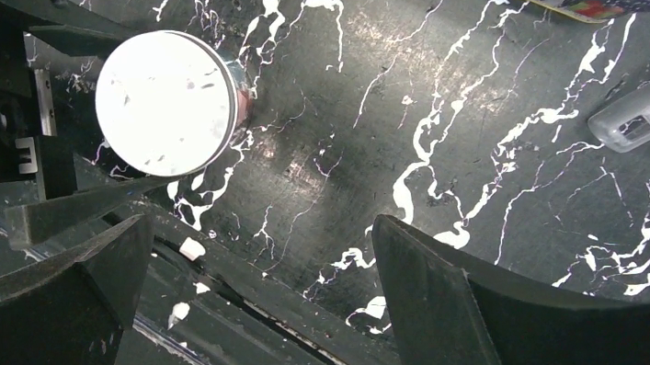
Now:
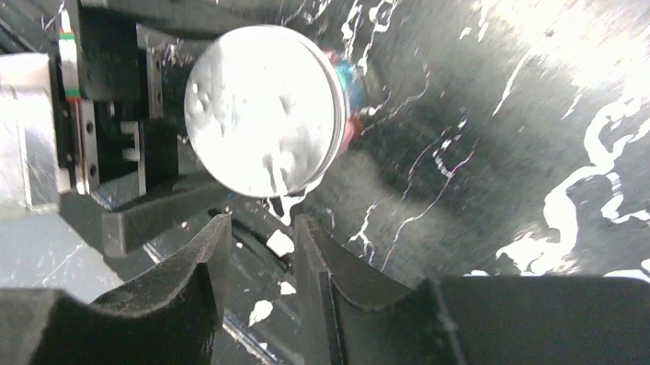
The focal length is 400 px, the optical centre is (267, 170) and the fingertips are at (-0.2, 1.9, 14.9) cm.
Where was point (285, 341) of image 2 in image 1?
[203, 336]
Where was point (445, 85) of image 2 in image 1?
[317, 107]
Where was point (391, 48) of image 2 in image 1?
[275, 77]
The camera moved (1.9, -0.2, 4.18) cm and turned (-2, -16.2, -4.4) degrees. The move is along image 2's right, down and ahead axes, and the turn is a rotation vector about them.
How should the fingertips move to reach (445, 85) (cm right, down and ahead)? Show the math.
Same point in image 1: (317, 107)
Lens distortion: small
Without the rotation = (317, 107) rotated by (2, 16.2, 4.4) degrees = (446, 96)
Shift in y = 96 − 85 = 11 px
Pixels from centre = 96 − 170 = -74 px
Depth = (focal length × move down − pixels from centre × move ahead) / shift = (400 × (-0.2) − (-74) × 4.18) / 11 = (-80 − (-309.32)) / 11 = 229.32 / 11 = 20.8 cm
Right of the camera = (x − centre x) × depth / focal length = (445 − 267) × 20.8 / 400 = 9.3 cm
Down from the camera = (y − centre y) × depth / focal length = (85 − 170) × 20.8 / 400 = -4.4 cm
From the fingertips = (right, down, depth) − fingertips = (9.3, -4.4, 20.8) − (-0.2, 1.9, 14.9) = (9.5, -6.3, 5.9) cm
Between the fingers? no
